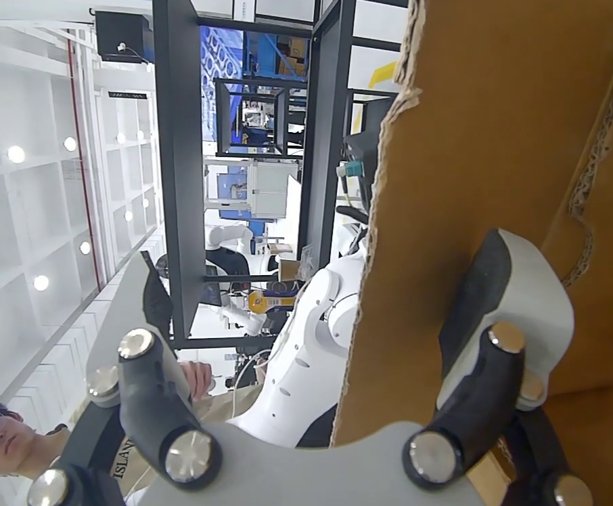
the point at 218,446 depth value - 63 mm.
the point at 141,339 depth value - 84 mm.
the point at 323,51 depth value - 794 mm.
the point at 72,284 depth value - 5398 mm.
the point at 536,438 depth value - 76 mm.
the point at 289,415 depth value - 425 mm.
